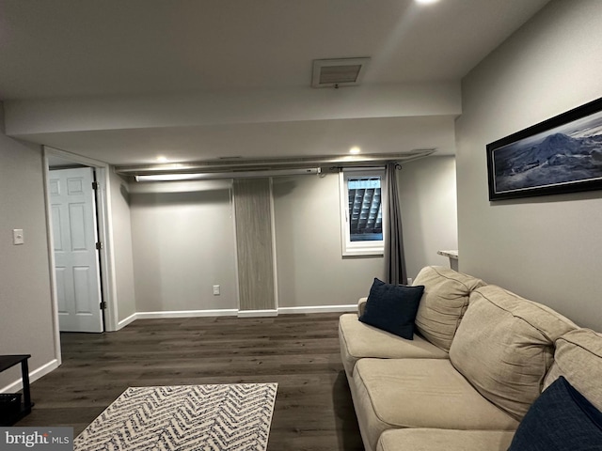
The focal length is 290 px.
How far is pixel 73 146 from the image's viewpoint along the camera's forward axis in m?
2.90

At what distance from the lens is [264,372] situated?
264cm

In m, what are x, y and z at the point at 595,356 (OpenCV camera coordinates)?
(1.03, 0.46, 1.03)

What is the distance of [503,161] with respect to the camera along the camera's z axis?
6.23 ft

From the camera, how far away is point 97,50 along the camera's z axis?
1.78 m

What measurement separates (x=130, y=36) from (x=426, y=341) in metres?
2.68

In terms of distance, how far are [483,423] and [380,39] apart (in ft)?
6.80

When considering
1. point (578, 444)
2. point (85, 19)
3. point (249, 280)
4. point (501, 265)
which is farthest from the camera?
point (249, 280)

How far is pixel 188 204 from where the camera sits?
14.2 feet

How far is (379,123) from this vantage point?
2.56m

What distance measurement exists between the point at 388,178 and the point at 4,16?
3.84 metres

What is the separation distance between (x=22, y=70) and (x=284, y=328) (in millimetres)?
3380

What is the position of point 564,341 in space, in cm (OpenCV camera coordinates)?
(105, 46, 118)

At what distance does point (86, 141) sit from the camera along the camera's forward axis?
2738 millimetres

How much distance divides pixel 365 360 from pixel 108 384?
226 cm

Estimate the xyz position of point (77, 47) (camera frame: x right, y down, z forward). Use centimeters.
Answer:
(-133, -106, 175)

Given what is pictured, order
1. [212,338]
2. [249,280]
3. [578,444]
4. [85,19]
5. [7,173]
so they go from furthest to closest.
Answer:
[249,280]
[212,338]
[7,173]
[85,19]
[578,444]

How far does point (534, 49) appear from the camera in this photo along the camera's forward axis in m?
1.64

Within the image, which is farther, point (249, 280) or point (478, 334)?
point (249, 280)

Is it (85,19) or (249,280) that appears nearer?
(85,19)

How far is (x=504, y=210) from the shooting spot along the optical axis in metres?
1.94

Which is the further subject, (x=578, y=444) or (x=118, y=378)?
(x=118, y=378)

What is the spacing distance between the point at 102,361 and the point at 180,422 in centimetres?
160
